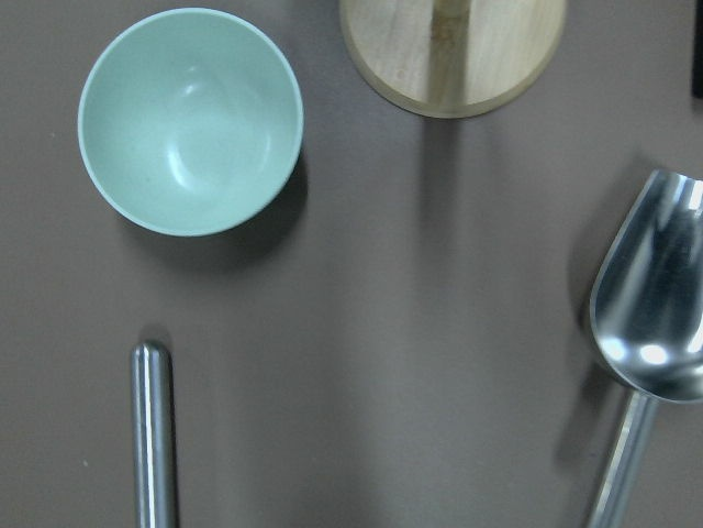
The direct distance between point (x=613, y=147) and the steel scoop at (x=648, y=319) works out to 11.5 cm.
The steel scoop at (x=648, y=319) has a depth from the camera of 30.7 cm.
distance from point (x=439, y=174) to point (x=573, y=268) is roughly 10.9 cm
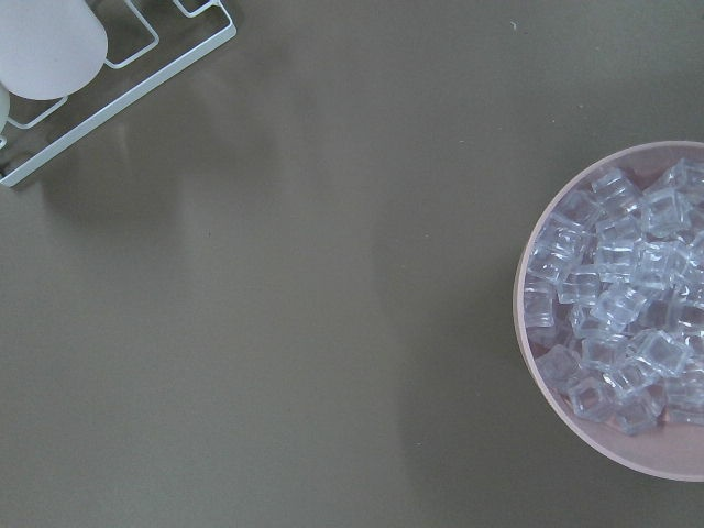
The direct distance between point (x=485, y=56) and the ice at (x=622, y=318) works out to 22.7 cm.
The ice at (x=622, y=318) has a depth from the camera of 34.1 cm.
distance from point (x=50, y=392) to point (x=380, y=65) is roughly 36.8 cm
